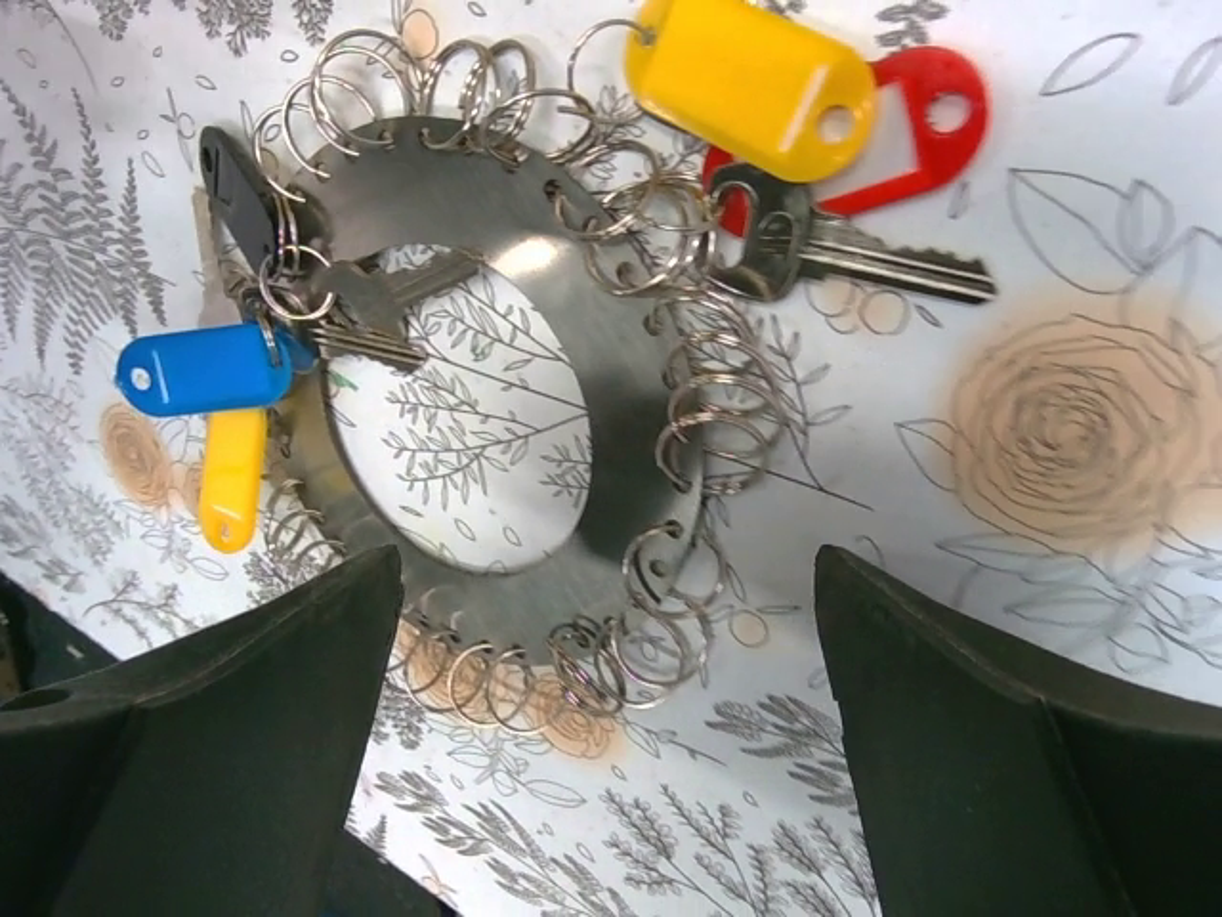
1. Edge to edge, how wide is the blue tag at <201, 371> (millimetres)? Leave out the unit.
22
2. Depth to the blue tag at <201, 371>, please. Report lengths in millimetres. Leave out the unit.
197
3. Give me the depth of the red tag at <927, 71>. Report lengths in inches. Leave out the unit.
4.7
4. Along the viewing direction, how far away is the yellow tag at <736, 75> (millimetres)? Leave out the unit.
127
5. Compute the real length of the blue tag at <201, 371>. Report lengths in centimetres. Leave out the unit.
5.2
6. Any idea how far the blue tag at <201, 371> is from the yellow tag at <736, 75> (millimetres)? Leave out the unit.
153
